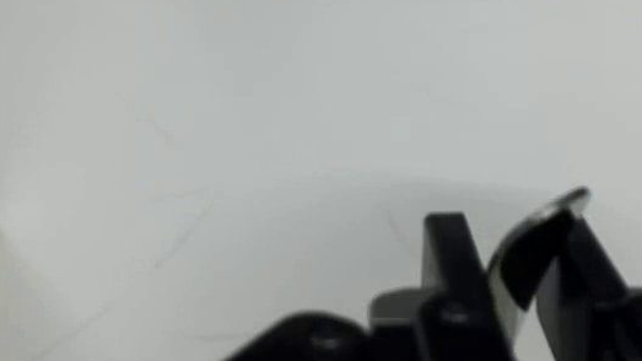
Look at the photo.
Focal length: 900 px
what is distance of the spot at (252, 36) to the camera
Approx. 28.9cm.
Could you estimate how far the spot at (42, 209) is from the camera?
Approx. 27.9cm.
Estimate the distance that separates the spot at (74, 85) and the spot at (295, 290).
Approx. 9.5cm.
Depth of the spot at (74, 85) from the viewer?
Approx. 28.4cm.
Report the depth value at the spot at (211, 20).
Approx. 28.9cm.
Guess how far the spot at (295, 290) is from the lens.
Approx. 28.1cm.
What's the camera's distance to the spot at (582, 123)?
Approx. 29.2cm.
Q: distance between the spot at (230, 59) and the spot at (582, 123)?
Approx. 11.6cm.
